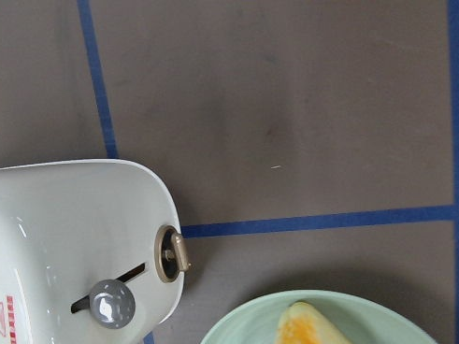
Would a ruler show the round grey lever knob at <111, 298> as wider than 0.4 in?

yes

